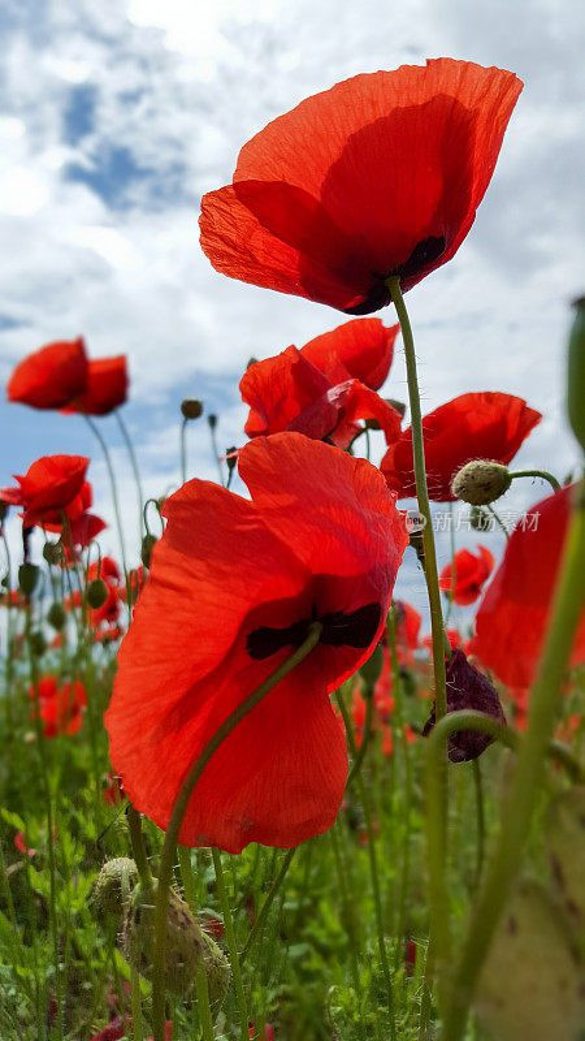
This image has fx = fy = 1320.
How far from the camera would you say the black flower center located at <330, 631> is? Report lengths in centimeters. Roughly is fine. 23
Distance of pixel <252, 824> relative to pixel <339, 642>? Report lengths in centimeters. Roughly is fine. 4
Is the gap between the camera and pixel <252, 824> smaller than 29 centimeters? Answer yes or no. yes
